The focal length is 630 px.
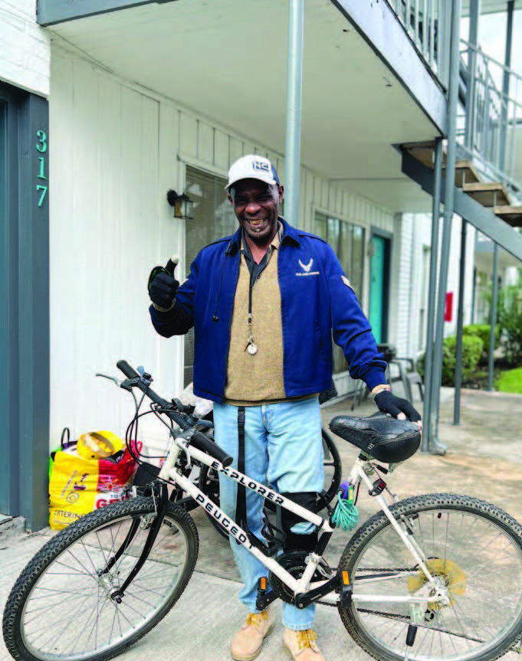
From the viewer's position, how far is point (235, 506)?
88.6 inches

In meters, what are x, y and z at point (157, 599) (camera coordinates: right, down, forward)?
(-0.39, 1.03, 2.39)

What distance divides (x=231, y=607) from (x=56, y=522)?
4.00ft

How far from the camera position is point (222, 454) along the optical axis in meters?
1.98

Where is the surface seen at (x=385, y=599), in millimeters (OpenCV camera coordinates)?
(421, 906, 2093)

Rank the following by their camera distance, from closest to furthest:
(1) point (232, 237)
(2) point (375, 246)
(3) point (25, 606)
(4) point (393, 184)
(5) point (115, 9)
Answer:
(3) point (25, 606) < (1) point (232, 237) < (5) point (115, 9) < (4) point (393, 184) < (2) point (375, 246)

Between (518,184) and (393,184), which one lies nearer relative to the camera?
(518,184)

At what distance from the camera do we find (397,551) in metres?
2.09

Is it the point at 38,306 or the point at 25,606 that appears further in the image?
the point at 38,306

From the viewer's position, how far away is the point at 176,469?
224 centimetres

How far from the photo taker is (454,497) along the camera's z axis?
6.81 ft

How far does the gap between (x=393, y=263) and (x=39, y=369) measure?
24.4 feet

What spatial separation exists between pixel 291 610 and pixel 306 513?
1.33 ft

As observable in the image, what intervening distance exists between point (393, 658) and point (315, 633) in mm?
328

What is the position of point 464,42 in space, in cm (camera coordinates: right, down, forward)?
(174, -246, 549)

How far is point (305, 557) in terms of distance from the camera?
214 centimetres

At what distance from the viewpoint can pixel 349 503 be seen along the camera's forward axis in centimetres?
203

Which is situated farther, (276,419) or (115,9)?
(115,9)

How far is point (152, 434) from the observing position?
3.96 meters

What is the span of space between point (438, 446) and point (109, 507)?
12.3 ft

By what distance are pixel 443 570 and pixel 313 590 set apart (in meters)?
0.45

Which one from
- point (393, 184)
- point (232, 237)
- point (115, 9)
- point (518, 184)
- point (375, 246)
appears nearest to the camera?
point (232, 237)

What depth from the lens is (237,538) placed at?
214 cm
